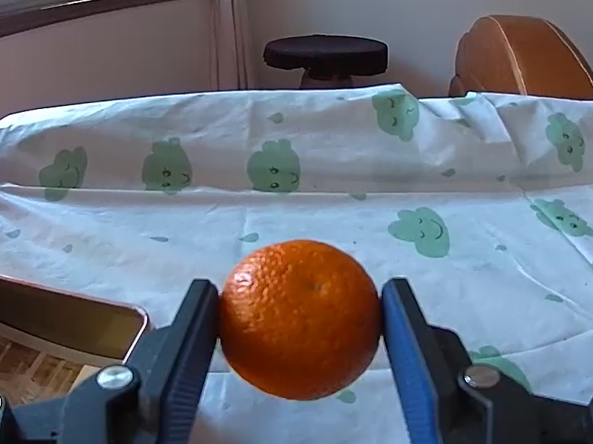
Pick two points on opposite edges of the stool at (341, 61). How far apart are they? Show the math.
Actual size ≈ 56.4 cm
Edge pixels: (264, 61), (387, 61)
Size in pixels = 387 - 264 = 123 px
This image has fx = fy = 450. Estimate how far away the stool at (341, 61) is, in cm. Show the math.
Depth = focal length · actual size / size in pixels = 450 · 56.4 / 123 = 206.3 cm
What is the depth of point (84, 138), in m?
0.38
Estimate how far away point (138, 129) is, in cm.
38.5
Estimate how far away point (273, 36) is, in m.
2.50
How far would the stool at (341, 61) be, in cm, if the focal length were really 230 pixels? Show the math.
Depth = focal length · actual size / size in pixels = 230 · 56.4 / 123 = 105.5 cm
